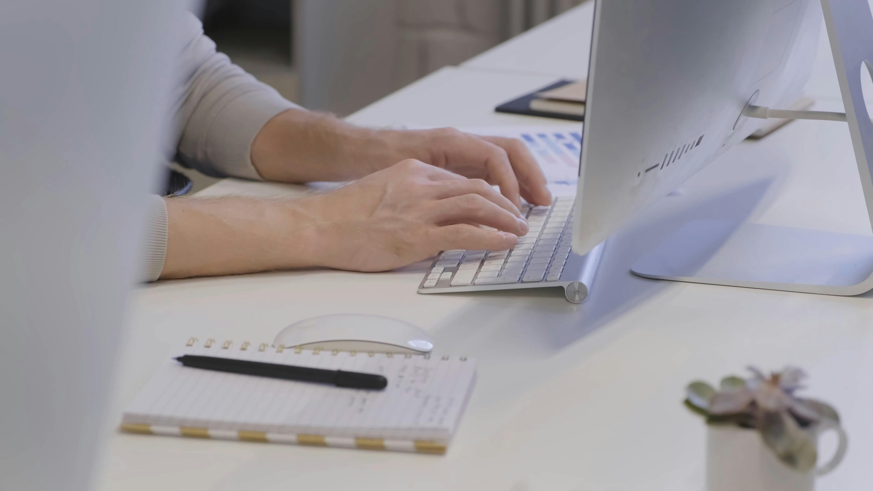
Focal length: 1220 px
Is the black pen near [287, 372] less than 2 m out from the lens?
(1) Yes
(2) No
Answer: 1
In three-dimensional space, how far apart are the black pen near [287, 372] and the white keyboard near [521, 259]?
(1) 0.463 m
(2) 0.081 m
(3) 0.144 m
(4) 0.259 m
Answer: 4
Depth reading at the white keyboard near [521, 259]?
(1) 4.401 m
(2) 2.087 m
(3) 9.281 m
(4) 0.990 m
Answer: 4
